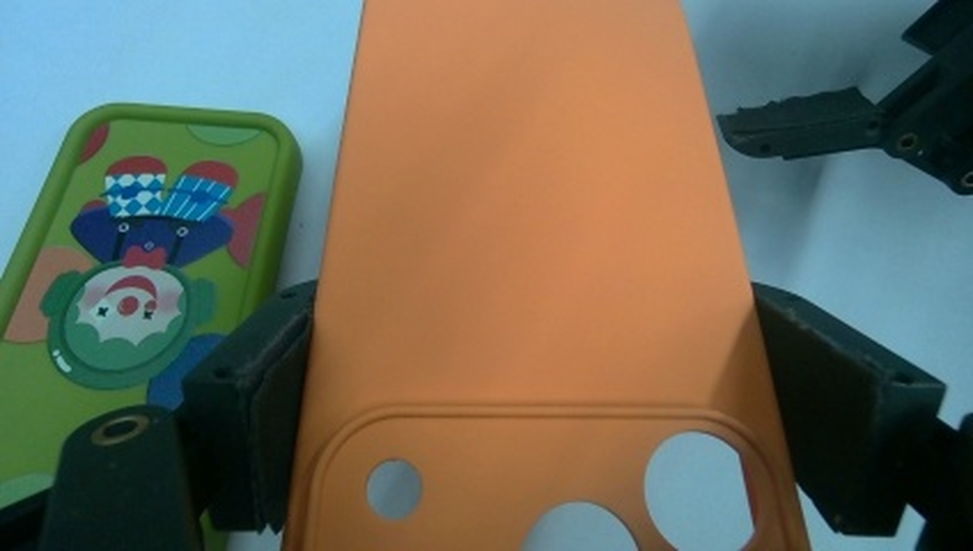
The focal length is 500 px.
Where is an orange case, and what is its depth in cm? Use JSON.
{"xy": [538, 331], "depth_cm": 7.4}
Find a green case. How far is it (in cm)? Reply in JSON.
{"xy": [143, 265], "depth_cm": 15.2}
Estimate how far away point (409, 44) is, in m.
0.09
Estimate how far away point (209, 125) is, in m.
0.17
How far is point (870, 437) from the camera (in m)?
0.06
